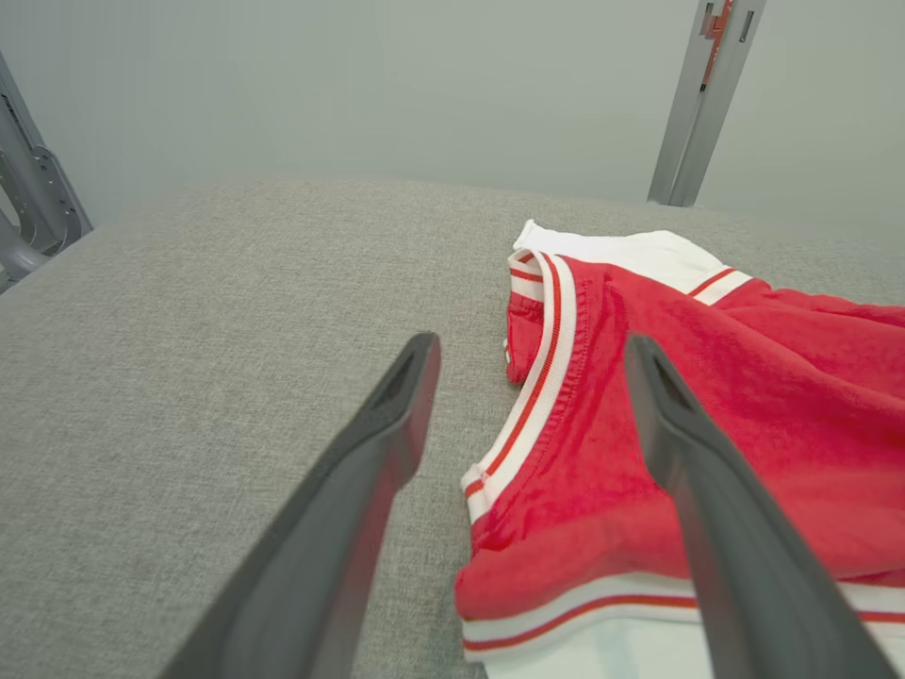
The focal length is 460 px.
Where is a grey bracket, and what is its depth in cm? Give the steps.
Location: (700, 102)
Edges: (677, 89), (727, 107)
Span in the image = √((727 − 677)² + (107 − 89)²) = 53 px
Actual span ≈ 7.4 cm
Depth = focal length × actual span ÷ span in the image = 460 × 7.4 ÷ 53 = 64.2 cm
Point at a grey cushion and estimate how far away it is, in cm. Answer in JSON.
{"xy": [139, 394], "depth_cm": 20.2}
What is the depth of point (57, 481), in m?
0.170
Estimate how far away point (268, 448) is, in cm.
18.6
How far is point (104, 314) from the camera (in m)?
0.243
